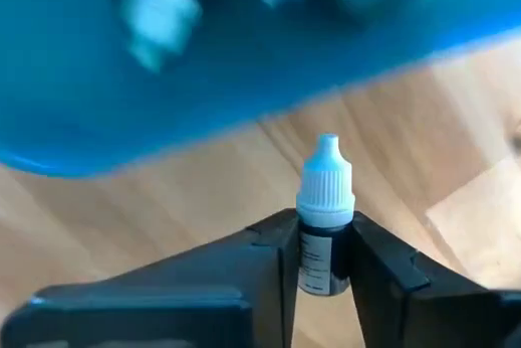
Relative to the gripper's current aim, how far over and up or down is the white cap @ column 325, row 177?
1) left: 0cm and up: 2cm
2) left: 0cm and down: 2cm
1) left: 0cm and up: 2cm

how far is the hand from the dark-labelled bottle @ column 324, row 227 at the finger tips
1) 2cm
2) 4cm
1) 2cm

